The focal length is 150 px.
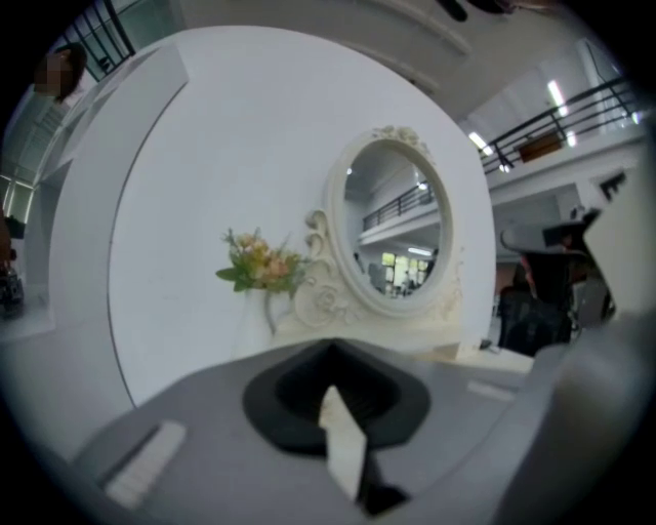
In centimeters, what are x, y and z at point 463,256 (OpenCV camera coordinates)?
(56.3, -2.4, 52.8)

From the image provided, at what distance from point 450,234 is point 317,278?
21.35 inches

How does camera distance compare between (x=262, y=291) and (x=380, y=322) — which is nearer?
(x=262, y=291)

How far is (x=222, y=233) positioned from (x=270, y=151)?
280 mm

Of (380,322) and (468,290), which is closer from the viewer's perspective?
(380,322)

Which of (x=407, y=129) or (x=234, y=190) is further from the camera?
(x=407, y=129)

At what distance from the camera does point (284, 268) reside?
0.300 metres

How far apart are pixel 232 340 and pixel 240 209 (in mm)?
350

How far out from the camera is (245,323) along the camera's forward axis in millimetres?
309

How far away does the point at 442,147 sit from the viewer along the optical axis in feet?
1.842

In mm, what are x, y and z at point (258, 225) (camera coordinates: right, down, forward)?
(-185, -98, 378)

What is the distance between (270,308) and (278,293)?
4.4 cm

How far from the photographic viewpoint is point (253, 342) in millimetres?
302

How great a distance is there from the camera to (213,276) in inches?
13.57

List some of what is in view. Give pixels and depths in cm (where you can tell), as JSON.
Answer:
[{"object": "flowers", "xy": [260, 264], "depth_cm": 28.7}, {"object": "oval mirror", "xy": [395, 231]}]

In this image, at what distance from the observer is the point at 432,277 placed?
0.518 m

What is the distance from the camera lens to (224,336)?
1.108 ft

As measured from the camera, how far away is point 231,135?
364mm
